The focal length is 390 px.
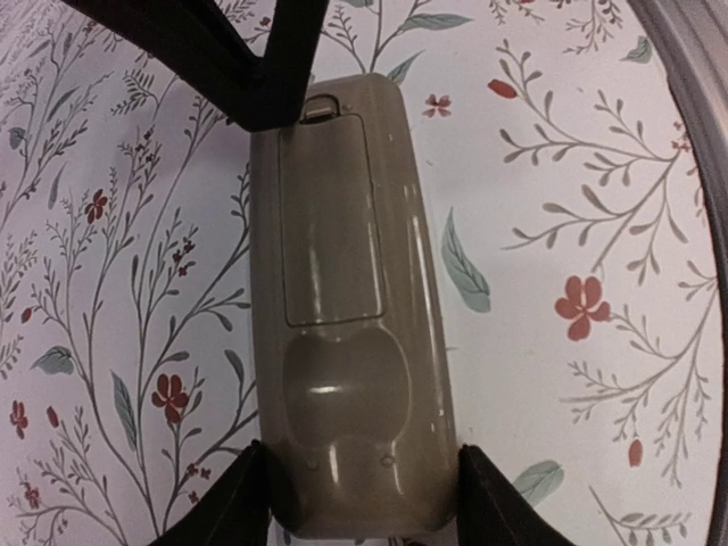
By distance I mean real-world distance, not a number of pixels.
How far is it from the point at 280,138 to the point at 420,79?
0.060m

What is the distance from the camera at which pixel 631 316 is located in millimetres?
98

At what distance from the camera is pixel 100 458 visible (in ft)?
0.360

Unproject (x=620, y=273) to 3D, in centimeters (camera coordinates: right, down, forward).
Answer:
(8.0, 0.2, 10.1)

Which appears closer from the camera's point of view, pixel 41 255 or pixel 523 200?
pixel 523 200

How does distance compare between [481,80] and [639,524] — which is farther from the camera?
[481,80]

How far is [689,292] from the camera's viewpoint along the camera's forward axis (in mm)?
95

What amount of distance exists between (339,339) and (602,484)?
89 millimetres

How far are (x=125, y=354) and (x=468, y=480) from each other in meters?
0.117

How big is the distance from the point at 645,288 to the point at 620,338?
1.9cm

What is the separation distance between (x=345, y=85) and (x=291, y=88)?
0.029 meters

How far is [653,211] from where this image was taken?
10.4 cm

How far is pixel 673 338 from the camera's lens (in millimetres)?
93

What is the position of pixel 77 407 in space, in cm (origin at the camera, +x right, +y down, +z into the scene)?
(-10.9, 5.4, 11.6)

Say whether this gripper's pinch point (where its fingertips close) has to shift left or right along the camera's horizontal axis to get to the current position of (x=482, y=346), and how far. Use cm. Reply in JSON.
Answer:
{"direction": "right", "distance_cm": 3.4}

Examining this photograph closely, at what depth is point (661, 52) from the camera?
4.67 inches

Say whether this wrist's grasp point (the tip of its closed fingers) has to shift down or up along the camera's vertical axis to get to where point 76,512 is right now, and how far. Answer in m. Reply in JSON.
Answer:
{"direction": "down", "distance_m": 0.046}

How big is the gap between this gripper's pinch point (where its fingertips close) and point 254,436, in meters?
0.034

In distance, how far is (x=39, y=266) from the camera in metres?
0.136

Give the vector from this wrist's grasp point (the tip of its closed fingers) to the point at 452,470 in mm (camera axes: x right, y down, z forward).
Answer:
(21, -4, -12)

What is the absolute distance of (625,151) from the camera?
11.0 centimetres

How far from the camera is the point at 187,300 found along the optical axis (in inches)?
4.70

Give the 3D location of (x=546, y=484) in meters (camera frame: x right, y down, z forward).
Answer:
(0.053, 0.061, 0.090)

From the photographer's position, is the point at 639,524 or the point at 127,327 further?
the point at 127,327
